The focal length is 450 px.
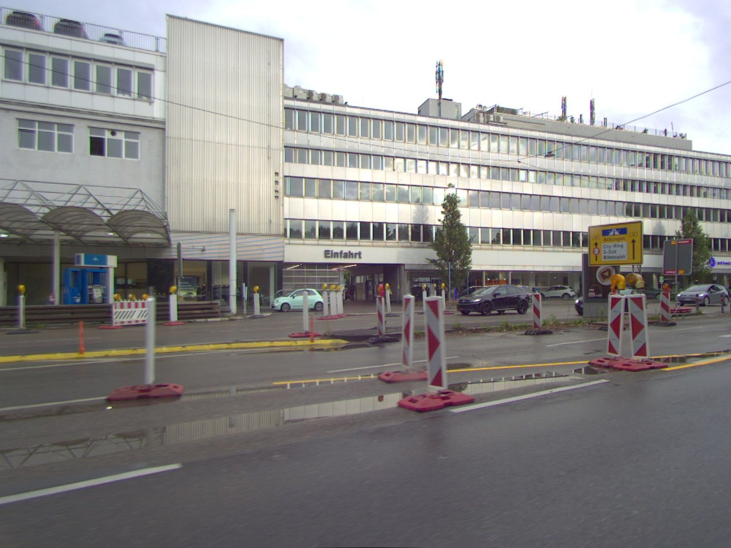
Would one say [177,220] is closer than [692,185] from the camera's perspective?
Yes

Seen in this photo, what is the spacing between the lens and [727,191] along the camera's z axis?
61.5 m

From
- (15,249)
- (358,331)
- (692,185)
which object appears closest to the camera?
(358,331)

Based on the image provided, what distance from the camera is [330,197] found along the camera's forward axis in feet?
130

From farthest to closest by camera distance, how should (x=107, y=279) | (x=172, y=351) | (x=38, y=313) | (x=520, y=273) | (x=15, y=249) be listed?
(x=520, y=273) > (x=15, y=249) > (x=107, y=279) > (x=38, y=313) > (x=172, y=351)

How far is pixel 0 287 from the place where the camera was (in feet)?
88.4

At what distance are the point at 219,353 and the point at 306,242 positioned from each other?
28709 mm

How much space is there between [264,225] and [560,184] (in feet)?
106

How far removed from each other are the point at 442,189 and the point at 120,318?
28.9 m

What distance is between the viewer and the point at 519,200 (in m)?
46.1

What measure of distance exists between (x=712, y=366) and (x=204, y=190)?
97.0ft

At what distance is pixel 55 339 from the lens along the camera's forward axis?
12316 mm

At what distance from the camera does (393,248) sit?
4130 cm

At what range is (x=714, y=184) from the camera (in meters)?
60.4

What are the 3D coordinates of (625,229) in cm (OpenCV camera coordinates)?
(945, -153, 1622)

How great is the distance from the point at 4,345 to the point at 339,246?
29.6 metres

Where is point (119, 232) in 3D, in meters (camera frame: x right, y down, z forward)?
(-13.64, -2.21, 25.19)

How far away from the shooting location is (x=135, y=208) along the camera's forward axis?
2528 cm

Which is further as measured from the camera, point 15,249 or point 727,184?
point 727,184

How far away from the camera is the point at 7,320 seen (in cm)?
1794

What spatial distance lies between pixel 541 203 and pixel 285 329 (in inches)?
1696

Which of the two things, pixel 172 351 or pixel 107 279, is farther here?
pixel 107 279

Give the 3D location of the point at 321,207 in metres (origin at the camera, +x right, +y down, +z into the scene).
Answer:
(-3.84, -5.61, 39.31)
